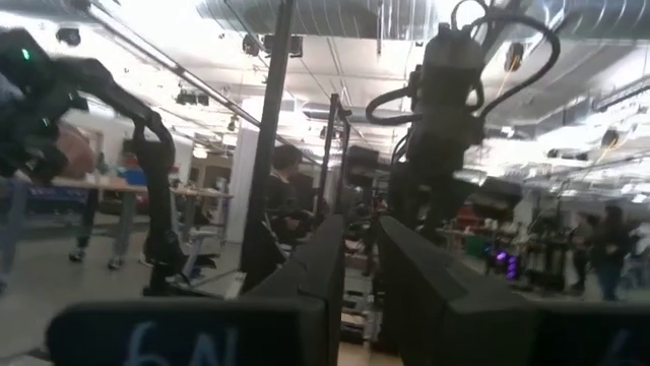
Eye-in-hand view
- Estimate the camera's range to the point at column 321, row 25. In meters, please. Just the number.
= 2.617
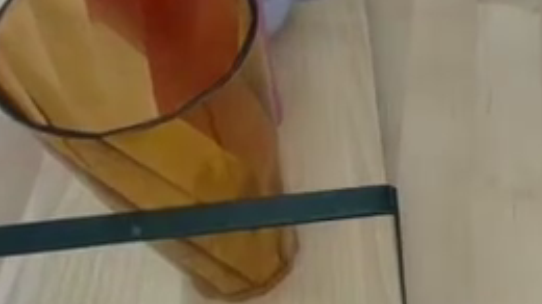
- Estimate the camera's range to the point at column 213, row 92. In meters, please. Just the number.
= 0.218
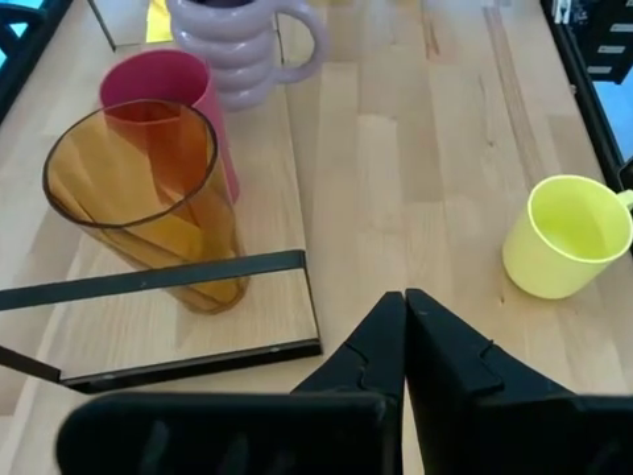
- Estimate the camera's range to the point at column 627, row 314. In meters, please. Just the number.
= 0.378
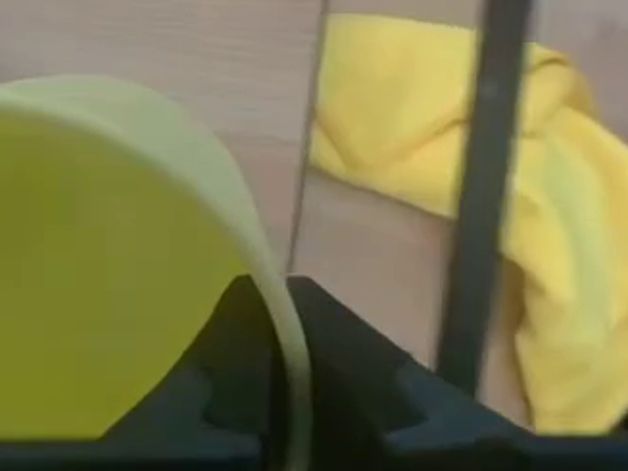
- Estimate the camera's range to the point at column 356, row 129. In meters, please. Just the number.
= 0.291
